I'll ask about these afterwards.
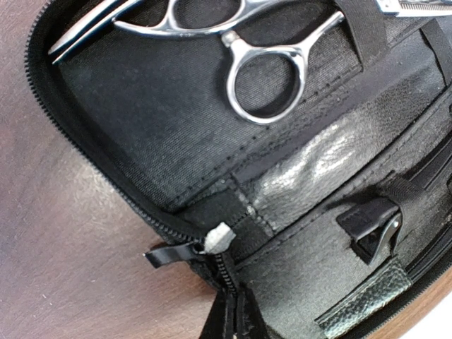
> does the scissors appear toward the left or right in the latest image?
Left
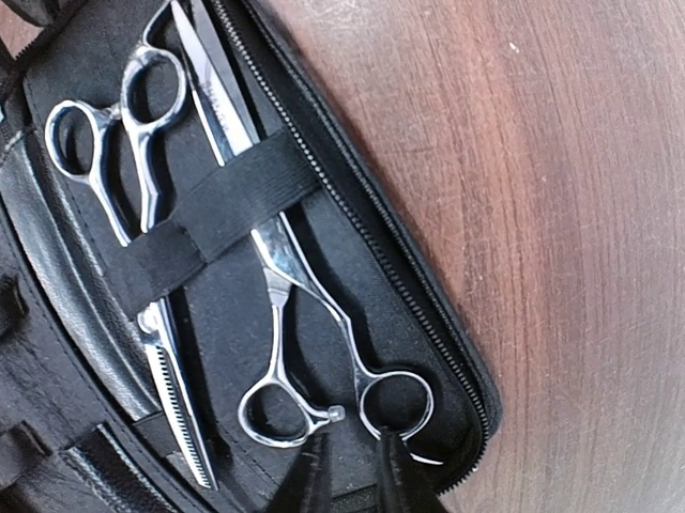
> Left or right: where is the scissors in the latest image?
Left
